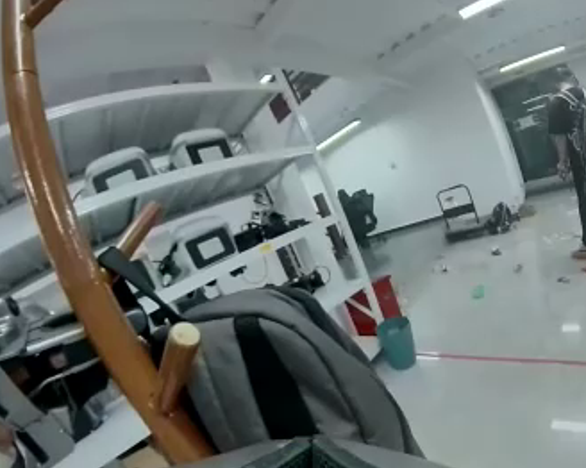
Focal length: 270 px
Q: Distance of the backpack @ (263, 363) from camera < 0.078 m?
A: No
Q: So how far away from us is the spot at (158, 279) in this picture (meters)?
A: 1.027 m, roughly.
Q: Compute the depth of the spot at (117, 252) in camera coordinates. [meters]
A: Its depth is about 0.200 m.
